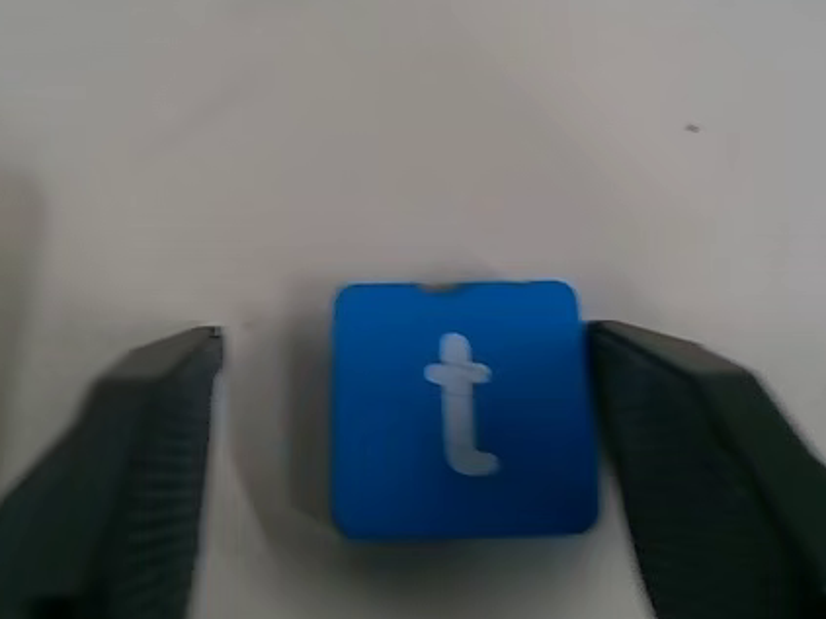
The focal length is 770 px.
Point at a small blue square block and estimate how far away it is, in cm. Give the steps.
Pixel: (463, 426)
Edge pixels: (333, 412), (591, 408)
Size in pixels = √((591 - 333)² + (412 - 408)²) = 258 px
True size ≈ 3.4 cm
Depth = focal length × true size / size in pixels = 770 × 3.4 / 258 = 10.1 cm
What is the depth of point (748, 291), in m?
0.122
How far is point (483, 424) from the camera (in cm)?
10.2
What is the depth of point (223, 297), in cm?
12.6
